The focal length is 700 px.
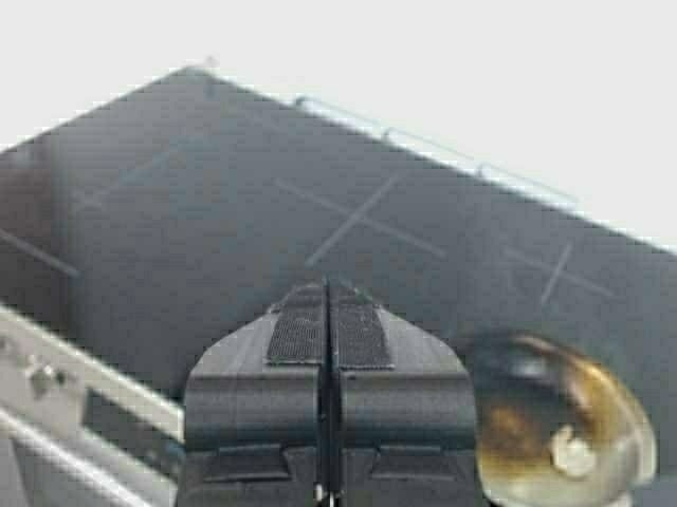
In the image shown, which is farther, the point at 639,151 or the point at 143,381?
the point at 639,151

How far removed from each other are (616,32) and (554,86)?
9.5cm

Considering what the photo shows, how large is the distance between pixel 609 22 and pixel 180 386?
0.632 meters

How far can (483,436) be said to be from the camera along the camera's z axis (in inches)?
24.72

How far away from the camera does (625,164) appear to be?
896mm

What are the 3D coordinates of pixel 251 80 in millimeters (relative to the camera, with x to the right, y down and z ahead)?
(-132, -294, 1069)

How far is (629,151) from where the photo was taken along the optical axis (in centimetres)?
88.5

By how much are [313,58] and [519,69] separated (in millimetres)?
296

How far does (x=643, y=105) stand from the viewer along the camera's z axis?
2.772ft

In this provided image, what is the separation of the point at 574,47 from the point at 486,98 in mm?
131

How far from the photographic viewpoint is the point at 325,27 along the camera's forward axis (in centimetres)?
97.0

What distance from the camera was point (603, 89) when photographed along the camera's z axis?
2.805 ft

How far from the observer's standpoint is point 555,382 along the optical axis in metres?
0.668

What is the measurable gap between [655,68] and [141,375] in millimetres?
670

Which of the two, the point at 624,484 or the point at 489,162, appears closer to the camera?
the point at 624,484

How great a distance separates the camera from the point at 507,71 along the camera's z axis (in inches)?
35.18

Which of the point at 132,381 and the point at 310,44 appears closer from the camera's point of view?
the point at 132,381

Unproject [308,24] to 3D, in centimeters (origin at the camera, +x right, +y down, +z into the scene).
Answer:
(-4.1, -34.8, 97.8)

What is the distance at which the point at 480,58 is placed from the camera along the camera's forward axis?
900mm

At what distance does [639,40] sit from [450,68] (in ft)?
0.765

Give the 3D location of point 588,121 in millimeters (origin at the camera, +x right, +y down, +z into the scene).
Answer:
(319, -191, 885)
